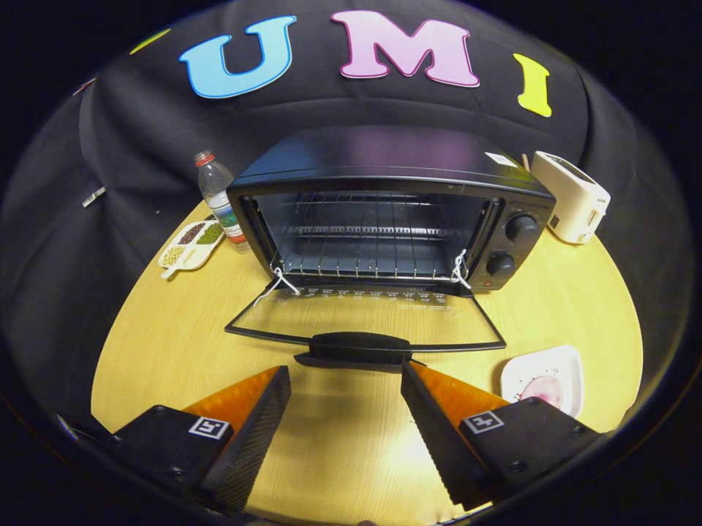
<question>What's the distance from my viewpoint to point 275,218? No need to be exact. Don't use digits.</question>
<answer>twenty-eight centimetres</answer>
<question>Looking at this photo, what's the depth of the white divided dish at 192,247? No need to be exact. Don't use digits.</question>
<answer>forty-three centimetres</answer>
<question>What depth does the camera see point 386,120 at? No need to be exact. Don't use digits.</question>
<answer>fifty centimetres</answer>
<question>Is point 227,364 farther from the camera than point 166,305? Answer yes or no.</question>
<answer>no</answer>
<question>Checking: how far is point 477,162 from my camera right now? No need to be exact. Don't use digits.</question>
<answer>twenty centimetres</answer>
